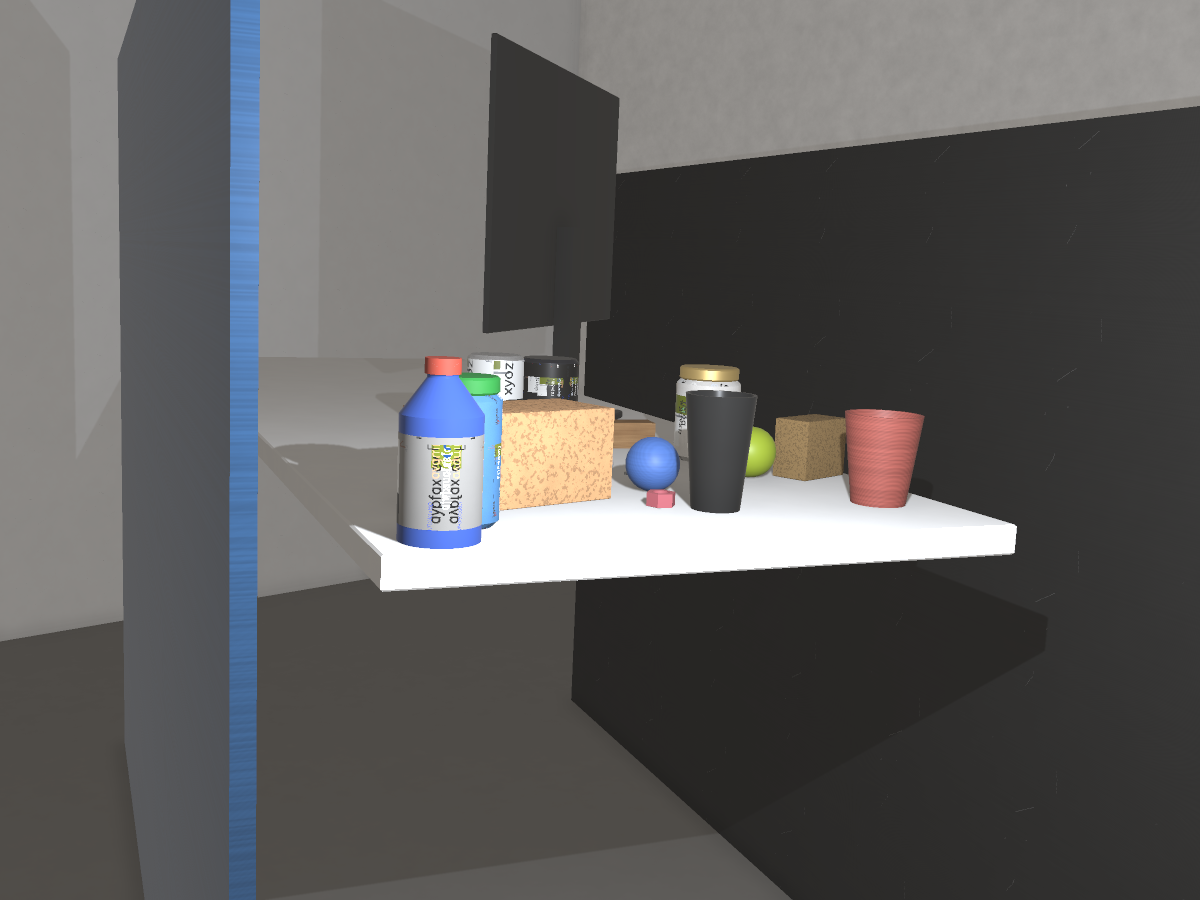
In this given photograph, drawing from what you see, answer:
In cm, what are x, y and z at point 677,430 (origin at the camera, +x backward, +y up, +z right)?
(-155.5, 2.4, 9.4)

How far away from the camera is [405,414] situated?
1.03 metres

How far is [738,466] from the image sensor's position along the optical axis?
4.027 feet

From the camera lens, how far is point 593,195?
2.00m

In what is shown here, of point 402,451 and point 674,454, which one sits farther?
point 674,454

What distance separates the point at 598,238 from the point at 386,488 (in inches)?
34.44

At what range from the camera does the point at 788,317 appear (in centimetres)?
220.8

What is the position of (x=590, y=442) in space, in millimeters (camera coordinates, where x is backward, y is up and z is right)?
(-1256, 7, -9)

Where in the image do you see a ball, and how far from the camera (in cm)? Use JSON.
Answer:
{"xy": [652, 464], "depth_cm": 130.4}

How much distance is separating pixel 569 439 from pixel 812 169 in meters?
1.07

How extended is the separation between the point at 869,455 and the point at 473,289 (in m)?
3.28

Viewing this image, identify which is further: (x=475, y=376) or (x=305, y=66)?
(x=305, y=66)

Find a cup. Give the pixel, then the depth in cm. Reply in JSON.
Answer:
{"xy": [881, 455], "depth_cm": 128.4}

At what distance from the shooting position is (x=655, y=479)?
1.31 metres

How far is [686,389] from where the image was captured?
5.040 feet

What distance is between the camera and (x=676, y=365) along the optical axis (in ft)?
8.58

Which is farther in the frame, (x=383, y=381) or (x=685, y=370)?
(x=383, y=381)

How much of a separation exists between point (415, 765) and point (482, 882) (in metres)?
0.54

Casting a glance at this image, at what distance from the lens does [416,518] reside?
1030 mm
